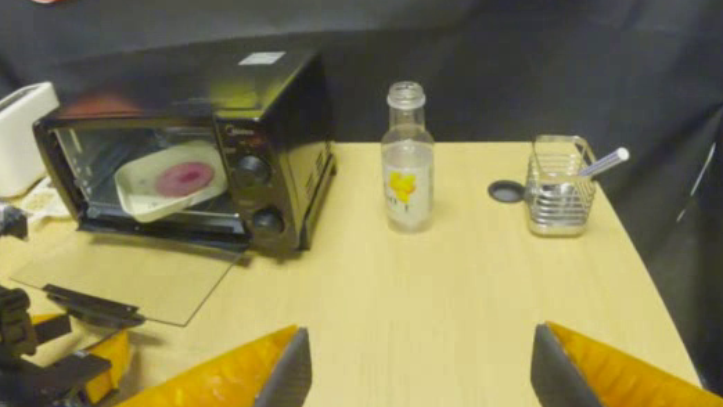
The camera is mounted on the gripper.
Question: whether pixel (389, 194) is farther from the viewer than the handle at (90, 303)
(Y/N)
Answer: Y.

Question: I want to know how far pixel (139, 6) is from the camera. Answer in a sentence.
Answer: Pixel (139, 6) is at a depth of 0.690 m.

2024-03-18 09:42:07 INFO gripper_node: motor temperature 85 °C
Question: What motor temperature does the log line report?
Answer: 85 °C

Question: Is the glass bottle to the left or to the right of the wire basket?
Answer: Left

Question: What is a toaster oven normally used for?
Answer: Toasting, baking or heating food

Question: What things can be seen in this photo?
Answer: A black toaster oven with a tray inside, a clear bottle, a metal wire basket holding a utensil, a small dark round object and orange-and-black gripper fingers are on or above a light wooden table.

